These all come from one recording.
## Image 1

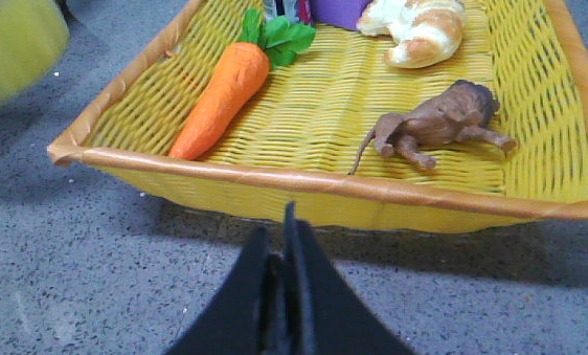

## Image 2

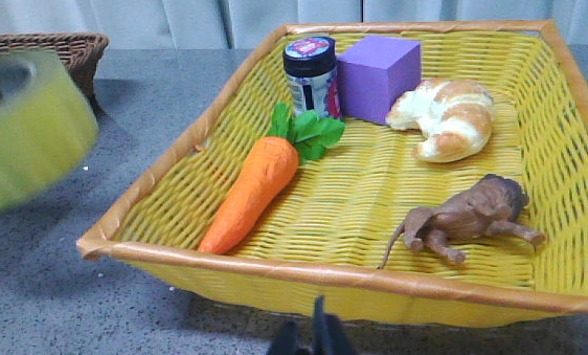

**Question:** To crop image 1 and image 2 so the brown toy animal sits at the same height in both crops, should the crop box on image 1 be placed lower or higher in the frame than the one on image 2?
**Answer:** higher

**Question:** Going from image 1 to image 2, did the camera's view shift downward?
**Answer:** no

